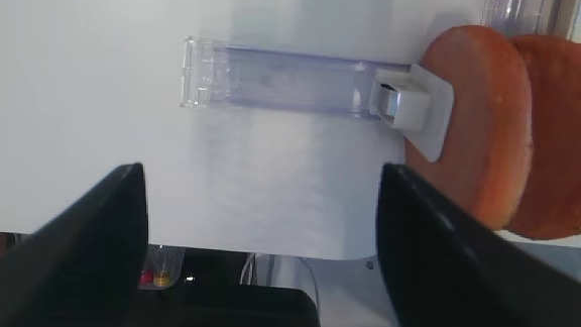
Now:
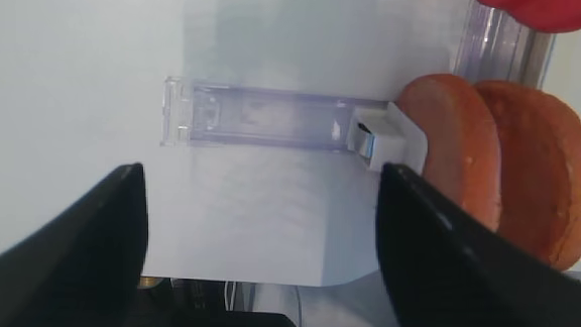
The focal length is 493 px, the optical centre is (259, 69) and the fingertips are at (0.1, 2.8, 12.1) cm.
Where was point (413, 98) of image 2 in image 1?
[438, 52]
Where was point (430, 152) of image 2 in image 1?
[456, 102]
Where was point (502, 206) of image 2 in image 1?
[534, 149]
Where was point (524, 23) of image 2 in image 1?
out of view
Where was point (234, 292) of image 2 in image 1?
[251, 265]
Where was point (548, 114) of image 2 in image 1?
[578, 60]
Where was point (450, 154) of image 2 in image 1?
[478, 98]
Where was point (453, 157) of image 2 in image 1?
[482, 101]
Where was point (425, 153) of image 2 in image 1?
[451, 104]
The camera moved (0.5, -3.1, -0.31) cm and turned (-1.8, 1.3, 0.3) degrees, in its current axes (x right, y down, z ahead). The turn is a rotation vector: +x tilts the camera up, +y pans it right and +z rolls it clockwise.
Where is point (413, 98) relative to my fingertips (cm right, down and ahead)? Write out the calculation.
Match in image 1: (438, 52)
Lens distortion: small
Without the rotation = (438, 52) rotated by (1.8, -1.3, -0.3) degrees = (426, 36)
Disparity in y = 36 − 98 = -62 px
Pixels from centre = 36 − 69 = -33 px
Depth = (focal length × move down − pixels from centre × move ahead) / disparity = (493 × (-3.1) − (-33) × (-0.31)) / (-62) = (-1528.3 − 10.23) / (-62) = -1538.53 / (-62) = 24.8 cm
Right of the camera = (x − centre x) × depth / focal length = (413 − 259) × 24.8 / 493 = 7.7 cm
Down from the camera = (y − centre y) × depth / focal length = (98 − 69) × 24.8 / 493 = 1.5 cm
Offset = (right, down, depth) − fingertips = (7.7, 1.5, 24.8) − (0.1, 2.8, 12.1) = (7.6, -1.3, 12.7) cm
Between the fingers? no
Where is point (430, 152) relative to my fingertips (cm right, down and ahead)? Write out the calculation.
Match in image 1: (456, 102)
Lens distortion: small
Without the rotation = (456, 102) rotated by (1.8, -1.3, -0.3) degrees = (443, 85)
Disparity in y = 85 − 152 = -67 px
Pixels from centre = 85 − 69 = 16 px
Depth = (focal length × move down − pixels from centre × move ahead) / disparity = (493 × (-3.1) − 16 × (-0.31)) / (-67) = (-1528.3 − (-4.96)) / (-67) = -1523.34 / (-67) = 22.7 cm
Right of the camera = (x − centre x) × depth / focal length = (430 − 259) × 22.7 / 493 = 7.9 cm
Down from the camera = (y − centre y) × depth / focal length = (152 − 69) × 22.7 / 493 = 3.8 cm
Offset = (right, down, depth) − fingertips = (7.9, 3.8, 22.7) − (0.1, 2.8, 12.1) = (7.8, 1.0, 10.6) cm
Between the fingers? no
